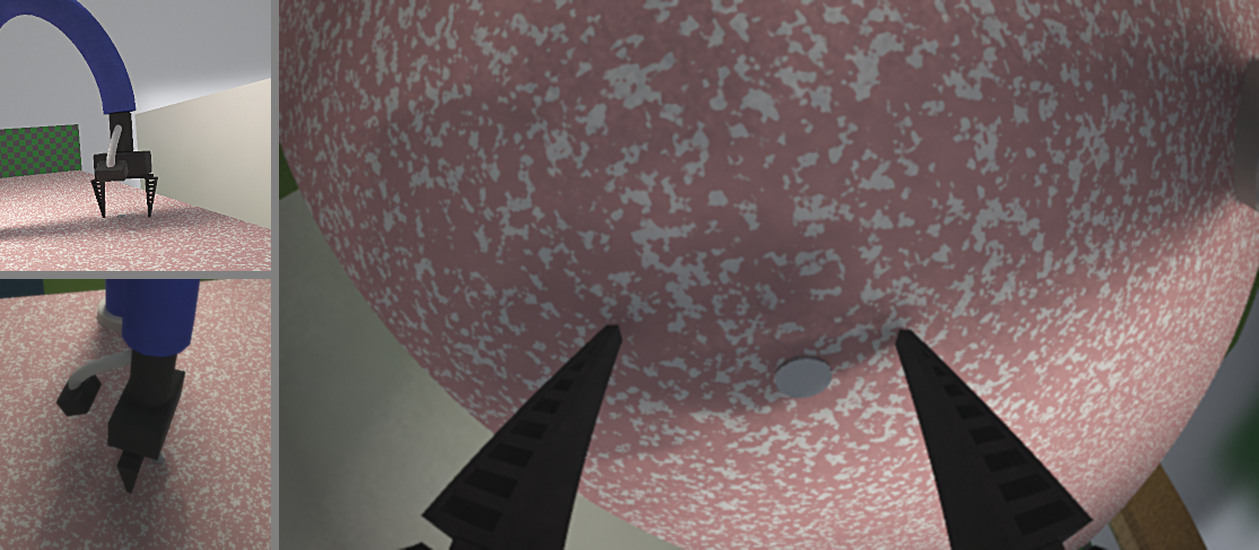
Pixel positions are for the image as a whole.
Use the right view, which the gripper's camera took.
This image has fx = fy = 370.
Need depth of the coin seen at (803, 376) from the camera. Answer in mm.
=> About 117 mm
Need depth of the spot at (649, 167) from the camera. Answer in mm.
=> About 83 mm
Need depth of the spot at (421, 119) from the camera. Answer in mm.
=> About 69 mm
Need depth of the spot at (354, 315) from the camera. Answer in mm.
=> About 257 mm
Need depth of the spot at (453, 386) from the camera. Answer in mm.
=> About 125 mm
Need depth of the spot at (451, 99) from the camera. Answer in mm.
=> About 68 mm
